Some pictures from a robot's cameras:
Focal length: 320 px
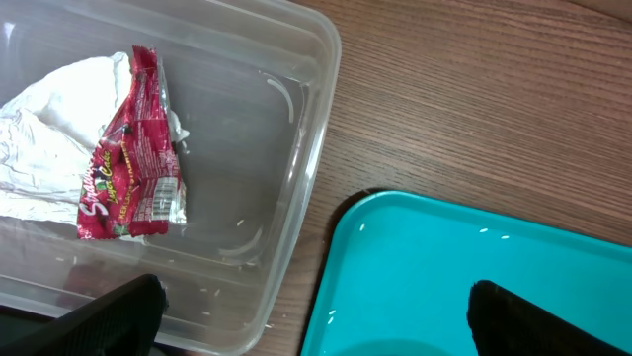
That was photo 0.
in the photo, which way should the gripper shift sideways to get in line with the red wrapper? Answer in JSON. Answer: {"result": "left"}
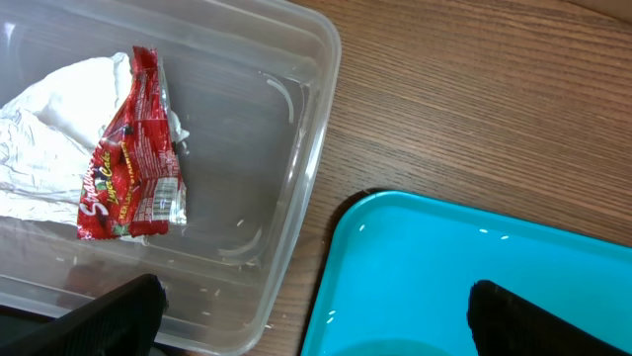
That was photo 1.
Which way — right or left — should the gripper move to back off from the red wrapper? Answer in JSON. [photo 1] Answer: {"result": "right"}
